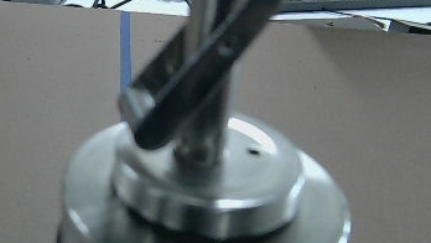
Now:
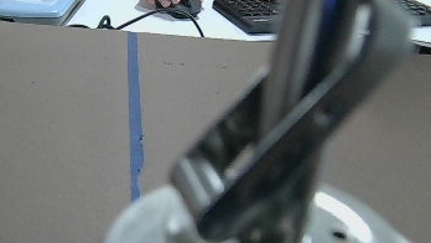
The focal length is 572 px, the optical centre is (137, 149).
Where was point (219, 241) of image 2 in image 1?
[154, 149]
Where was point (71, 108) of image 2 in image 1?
[64, 83]
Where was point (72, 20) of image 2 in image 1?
[68, 0]
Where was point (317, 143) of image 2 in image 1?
[224, 71]
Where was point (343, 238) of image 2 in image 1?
[257, 154]
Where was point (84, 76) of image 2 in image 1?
[78, 53]
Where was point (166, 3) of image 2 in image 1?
out of view
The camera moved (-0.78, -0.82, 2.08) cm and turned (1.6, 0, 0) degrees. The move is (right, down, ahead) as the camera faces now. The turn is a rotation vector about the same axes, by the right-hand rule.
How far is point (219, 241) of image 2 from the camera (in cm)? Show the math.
Same point in image 1: (154, 149)
Lens distortion: small
Corrected for the turn = (154, 149) rotated by (-1.6, 0, 0) degrees = (154, 165)
Shift in y = 165 - 241 = -76 px
Pixels from centre = 165 - 149 = 16 px
Depth = (focal length * move down - pixels from centre * move ahead) / shift = (572 * (-0.82) - 16 * 2.08) / (-76) = (-469.04 - 33.28) / (-76) = -502.32 / (-76) = 6.6 cm
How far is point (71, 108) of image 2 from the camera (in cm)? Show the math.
Same point in image 1: (64, 83)
Lens distortion: small
Corrected for the turn = (64, 83) rotated by (-1.6, 0, 0) degrees = (64, 99)
Shift in y = 99 - 108 = -9 px, too small to triangulate
Depth by eye ~ 46.3 cm
